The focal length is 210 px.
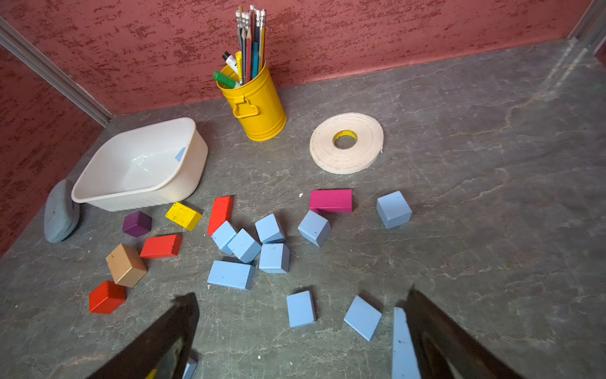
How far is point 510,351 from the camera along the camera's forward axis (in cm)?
19.5

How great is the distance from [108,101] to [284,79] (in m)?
0.580

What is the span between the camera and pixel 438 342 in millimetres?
75

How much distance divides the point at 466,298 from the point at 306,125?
1.104ft

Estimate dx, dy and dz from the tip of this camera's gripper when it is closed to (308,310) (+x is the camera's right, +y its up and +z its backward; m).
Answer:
(0.010, -0.082, -0.147)

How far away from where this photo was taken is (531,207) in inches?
9.79

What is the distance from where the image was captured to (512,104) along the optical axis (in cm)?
32.4

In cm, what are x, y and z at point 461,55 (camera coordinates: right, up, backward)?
(32.2, 24.0, -41.9)

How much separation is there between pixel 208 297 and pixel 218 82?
31.9cm

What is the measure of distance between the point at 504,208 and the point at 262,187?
0.332m

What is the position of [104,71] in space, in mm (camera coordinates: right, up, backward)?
(-529, 288, -577)

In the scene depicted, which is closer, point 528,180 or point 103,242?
point 528,180

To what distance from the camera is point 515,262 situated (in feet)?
0.743

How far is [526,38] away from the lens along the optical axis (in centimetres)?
39.4

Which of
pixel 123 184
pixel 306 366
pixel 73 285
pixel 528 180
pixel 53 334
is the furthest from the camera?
pixel 123 184

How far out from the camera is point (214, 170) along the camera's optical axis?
424 millimetres

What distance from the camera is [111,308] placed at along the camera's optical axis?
1.034ft

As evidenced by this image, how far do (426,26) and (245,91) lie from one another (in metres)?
0.353

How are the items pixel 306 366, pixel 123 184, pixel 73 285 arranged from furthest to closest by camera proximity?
pixel 123 184
pixel 73 285
pixel 306 366

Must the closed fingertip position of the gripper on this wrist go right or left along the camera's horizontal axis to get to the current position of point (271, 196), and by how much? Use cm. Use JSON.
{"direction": "left", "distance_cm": 4.7}

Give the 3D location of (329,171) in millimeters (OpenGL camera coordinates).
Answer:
(50, 21, -347)

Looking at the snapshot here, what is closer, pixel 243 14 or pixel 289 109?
pixel 243 14

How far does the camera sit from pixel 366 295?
24.7cm

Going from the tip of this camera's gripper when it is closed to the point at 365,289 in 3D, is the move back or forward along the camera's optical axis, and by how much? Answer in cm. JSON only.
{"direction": "forward", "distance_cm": 15.6}

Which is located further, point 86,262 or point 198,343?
point 86,262

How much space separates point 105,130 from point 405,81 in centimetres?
82.3

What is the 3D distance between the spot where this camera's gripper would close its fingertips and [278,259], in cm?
17.7
